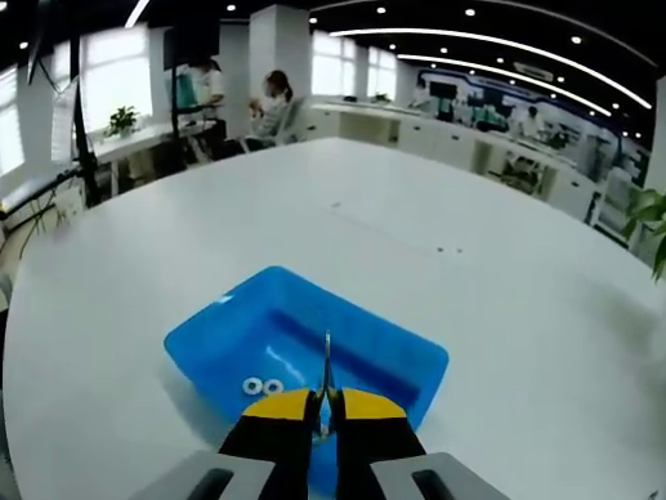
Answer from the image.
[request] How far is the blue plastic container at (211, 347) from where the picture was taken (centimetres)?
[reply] Roughly 19.0 cm.
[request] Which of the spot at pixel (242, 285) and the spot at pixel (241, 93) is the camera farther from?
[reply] The spot at pixel (241, 93).
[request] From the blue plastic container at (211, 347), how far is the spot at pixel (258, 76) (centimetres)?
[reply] Roughly 420.7 cm.
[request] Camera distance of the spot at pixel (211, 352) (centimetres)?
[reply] Roughly 19.1 cm.
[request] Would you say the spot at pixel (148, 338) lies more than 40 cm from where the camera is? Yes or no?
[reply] No.
